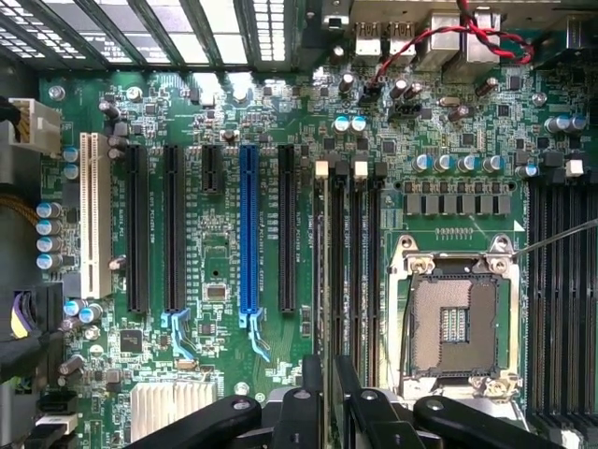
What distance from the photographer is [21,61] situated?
0.622 feet

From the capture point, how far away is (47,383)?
190 millimetres

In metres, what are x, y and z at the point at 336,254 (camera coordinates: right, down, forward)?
(0.022, 0.015, 0.206)

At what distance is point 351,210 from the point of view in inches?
8.10

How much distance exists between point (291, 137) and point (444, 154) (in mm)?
86

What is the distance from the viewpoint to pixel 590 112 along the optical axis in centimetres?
21.1

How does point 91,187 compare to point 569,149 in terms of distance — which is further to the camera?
point 569,149

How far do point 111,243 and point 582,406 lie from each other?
11.18 inches

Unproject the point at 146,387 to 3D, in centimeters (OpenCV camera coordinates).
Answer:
(-8.3, 8.7, 19.9)

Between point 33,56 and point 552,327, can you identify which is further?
point 552,327

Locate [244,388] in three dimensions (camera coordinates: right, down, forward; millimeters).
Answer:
(-30, 90, 207)

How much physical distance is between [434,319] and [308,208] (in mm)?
95

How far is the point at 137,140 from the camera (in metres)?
0.203

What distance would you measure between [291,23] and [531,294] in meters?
0.195

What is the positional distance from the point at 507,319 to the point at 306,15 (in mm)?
200

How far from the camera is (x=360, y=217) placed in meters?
0.206

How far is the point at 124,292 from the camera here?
0.669 ft

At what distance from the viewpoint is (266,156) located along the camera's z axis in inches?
8.11

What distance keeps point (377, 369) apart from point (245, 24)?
187mm

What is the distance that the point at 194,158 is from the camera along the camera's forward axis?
0.671ft
